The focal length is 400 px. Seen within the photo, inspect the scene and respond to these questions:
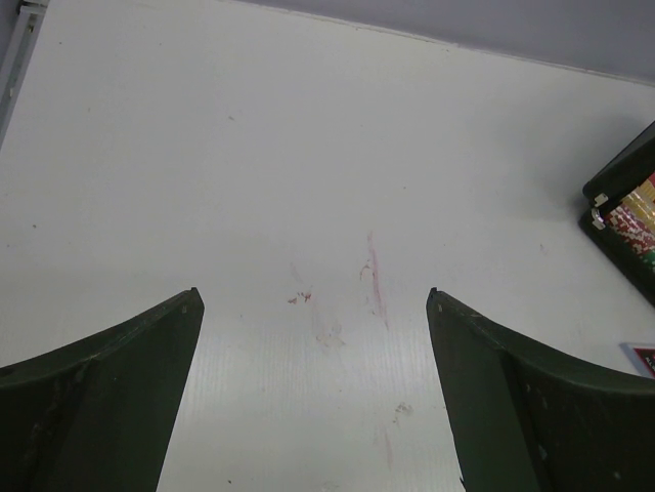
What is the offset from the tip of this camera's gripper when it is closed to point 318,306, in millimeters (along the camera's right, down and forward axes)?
(-5, 39, 269)

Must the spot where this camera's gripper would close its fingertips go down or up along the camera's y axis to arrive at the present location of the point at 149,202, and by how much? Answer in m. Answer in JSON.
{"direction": "up", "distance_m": 0.069}

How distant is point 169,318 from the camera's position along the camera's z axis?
0.398ft

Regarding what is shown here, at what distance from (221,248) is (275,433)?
0.615ft

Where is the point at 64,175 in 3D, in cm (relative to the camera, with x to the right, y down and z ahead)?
(-27.2, -7.7, 40.7)

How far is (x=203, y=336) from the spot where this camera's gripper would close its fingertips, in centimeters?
26.4

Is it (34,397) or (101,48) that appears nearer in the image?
(34,397)

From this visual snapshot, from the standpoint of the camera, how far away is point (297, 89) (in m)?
0.523

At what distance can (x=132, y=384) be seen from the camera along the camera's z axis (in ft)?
0.324

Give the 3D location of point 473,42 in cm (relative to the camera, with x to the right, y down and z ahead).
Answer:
(23.5, -34.1, 65.1)

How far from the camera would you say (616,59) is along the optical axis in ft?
2.285

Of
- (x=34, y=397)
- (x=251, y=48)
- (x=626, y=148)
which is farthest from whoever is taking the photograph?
(x=626, y=148)

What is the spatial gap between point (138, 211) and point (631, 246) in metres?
0.597

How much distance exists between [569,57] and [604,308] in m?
0.450

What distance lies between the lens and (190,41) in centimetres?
51.3

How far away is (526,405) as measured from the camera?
75 mm

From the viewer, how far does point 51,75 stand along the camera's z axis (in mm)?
447

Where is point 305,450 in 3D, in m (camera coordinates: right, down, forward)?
(-0.022, 0.181, 0.363)

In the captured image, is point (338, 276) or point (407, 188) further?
point (407, 188)

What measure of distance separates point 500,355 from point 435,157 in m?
0.482

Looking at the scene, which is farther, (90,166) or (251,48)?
(251,48)

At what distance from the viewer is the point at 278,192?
45.8 centimetres

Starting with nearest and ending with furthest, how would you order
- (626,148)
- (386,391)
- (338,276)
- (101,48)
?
(386,391)
(338,276)
(101,48)
(626,148)

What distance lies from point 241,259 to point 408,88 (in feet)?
1.158

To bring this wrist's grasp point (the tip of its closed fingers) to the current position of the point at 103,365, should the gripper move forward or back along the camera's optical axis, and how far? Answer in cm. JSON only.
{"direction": "back", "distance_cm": 6.3}

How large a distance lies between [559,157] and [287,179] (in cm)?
41.6

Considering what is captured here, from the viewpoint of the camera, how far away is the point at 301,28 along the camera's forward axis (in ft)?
1.866
